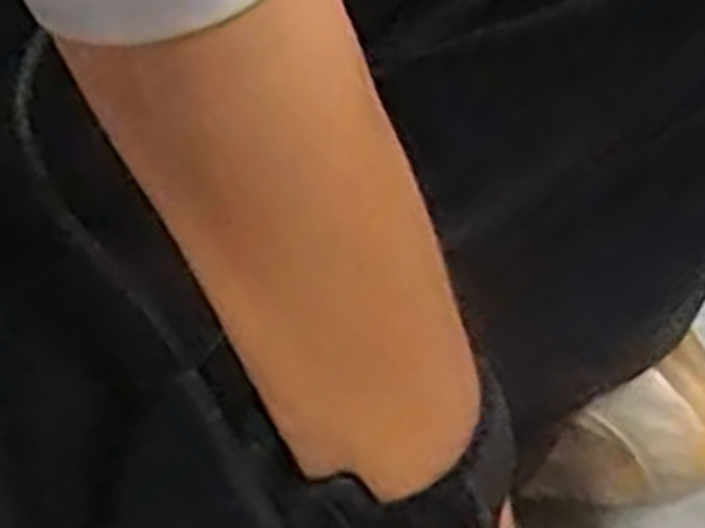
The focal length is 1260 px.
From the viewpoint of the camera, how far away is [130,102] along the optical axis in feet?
0.943

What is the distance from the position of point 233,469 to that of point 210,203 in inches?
6.93

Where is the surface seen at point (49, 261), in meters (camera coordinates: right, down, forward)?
(-0.097, -0.001, 0.424)

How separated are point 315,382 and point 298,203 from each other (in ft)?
0.149

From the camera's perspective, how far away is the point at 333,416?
0.306 m

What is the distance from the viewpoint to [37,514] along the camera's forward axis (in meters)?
0.416

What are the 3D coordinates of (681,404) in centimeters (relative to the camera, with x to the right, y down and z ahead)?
(11.2, 4.8, 42.3)

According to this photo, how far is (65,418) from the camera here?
1.389 feet

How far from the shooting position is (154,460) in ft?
1.423

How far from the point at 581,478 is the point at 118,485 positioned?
158 mm

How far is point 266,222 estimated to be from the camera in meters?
0.280

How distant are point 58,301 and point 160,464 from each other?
64 mm

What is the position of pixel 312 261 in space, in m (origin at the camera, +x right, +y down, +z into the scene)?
(-0.009, -0.001, 0.283)

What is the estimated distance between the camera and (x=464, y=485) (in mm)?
321

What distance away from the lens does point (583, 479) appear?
0.442 meters

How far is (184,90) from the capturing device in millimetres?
278
